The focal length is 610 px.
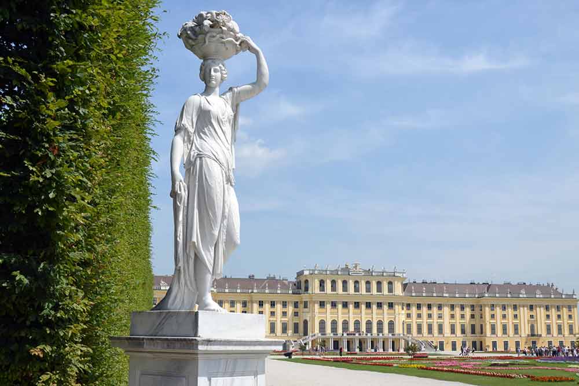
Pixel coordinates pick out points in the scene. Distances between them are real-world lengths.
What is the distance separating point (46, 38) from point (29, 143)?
1075 mm

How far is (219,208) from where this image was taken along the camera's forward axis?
520cm

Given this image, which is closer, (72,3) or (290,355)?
(72,3)

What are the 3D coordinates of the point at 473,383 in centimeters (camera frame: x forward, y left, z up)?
(2058, -618, -640)

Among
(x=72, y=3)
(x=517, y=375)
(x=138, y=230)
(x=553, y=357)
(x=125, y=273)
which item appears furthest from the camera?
(x=553, y=357)

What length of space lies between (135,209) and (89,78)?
6523 millimetres

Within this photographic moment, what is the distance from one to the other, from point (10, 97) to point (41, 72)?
422 mm

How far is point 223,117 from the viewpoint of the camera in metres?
5.44

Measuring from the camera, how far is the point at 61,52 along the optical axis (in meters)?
5.74

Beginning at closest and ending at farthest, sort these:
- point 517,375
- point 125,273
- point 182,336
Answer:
point 182,336, point 125,273, point 517,375

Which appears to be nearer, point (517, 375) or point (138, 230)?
point (138, 230)

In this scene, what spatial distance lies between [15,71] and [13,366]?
2683mm

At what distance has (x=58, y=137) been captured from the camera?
5.48 meters

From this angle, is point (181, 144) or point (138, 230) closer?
point (181, 144)

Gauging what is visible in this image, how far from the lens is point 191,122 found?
5336 mm

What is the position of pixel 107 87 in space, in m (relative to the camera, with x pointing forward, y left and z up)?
(6.82, 2.03, 1.17)

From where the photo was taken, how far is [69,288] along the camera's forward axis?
5.67m

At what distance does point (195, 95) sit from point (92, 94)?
1.36 m

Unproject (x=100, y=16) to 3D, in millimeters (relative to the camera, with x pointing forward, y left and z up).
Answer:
(6227, 1922, 1796)

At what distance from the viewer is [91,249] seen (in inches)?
262

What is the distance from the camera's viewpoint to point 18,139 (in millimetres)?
5551

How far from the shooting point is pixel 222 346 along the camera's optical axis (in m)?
4.66

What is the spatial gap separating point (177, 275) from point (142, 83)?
5.63 metres
